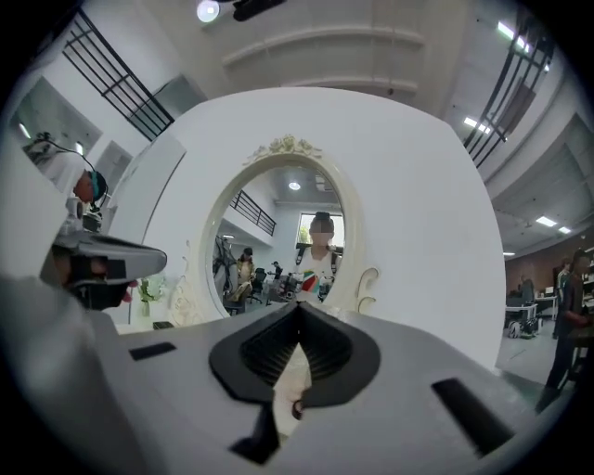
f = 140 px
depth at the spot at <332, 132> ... 47.8 centimeters
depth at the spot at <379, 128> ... 45.5 centimeters
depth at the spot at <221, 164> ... 56.6 centimeters
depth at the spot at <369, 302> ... 26.8 centimeters
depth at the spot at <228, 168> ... 53.5 centimeters
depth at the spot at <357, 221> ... 32.0 centimeters
